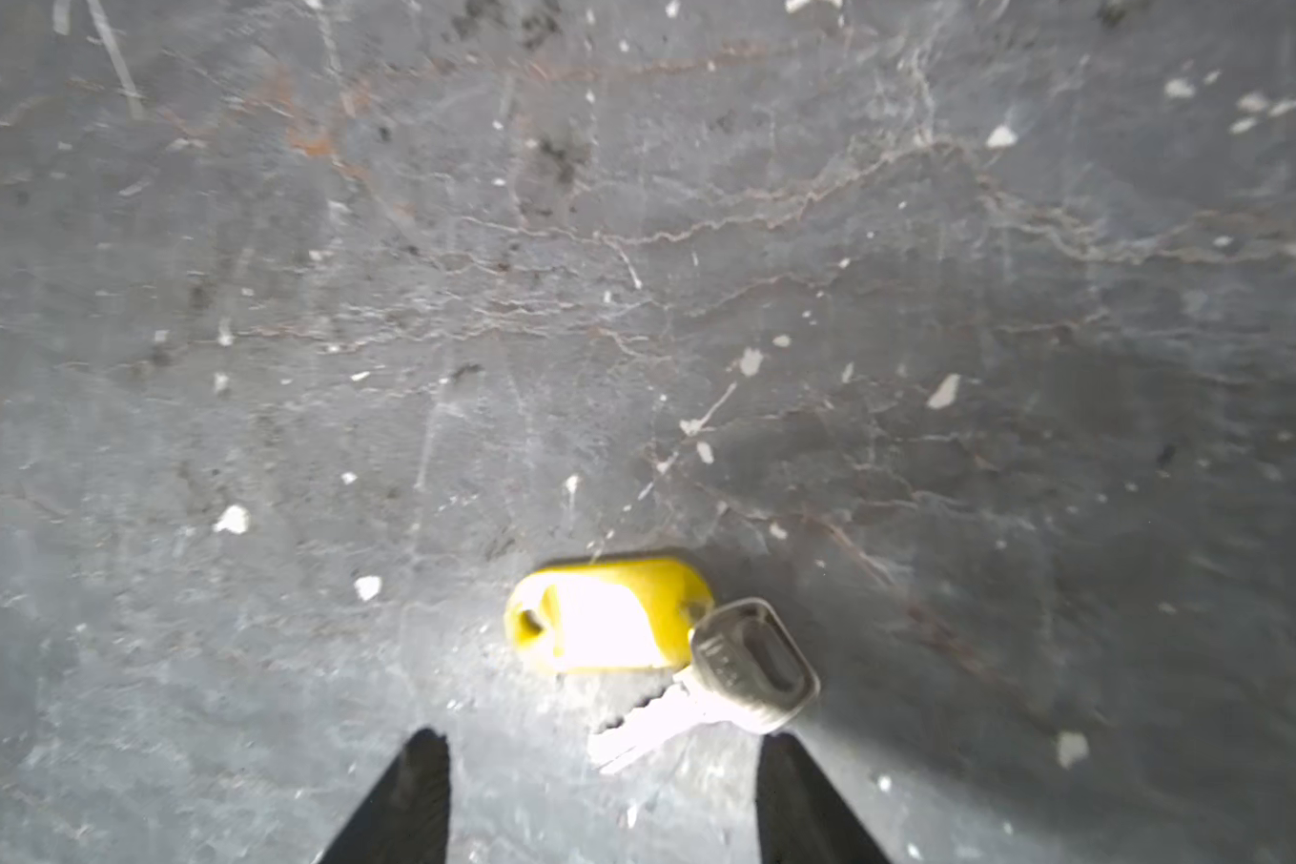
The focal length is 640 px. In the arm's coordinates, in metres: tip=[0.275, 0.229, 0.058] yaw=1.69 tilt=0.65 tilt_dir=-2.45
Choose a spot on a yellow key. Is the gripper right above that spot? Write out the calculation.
Yellow key: at (590, 618)
Going straight down, the gripper lands at: (677, 662)
Offset right in the picture ≈ -0.019 m
Offset up in the picture ≈ 0.007 m
Picture right, in the arm's axes = (cos(yaw), sin(yaw)) = (cos(1.69), sin(1.69)) = (-0.119, 0.993)
Picture up, in the arm's axes = (-sin(yaw), cos(yaw)) = (-0.993, -0.119)
Move = offset right · picture right + offset up · picture up = -0.019 · (-0.119, 0.993) + 0.007 · (-0.993, -0.119) = (-0.005, -0.020) m
Target = tip + move = (0.275, 0.229) + (-0.005, -0.020) = (0.270, 0.209) m
Distance to move = √((-0.005)² + (-0.020)²) = 0.021 m
Lined up (within 0.02 m)? 0.021 ≥ 0.02, so no
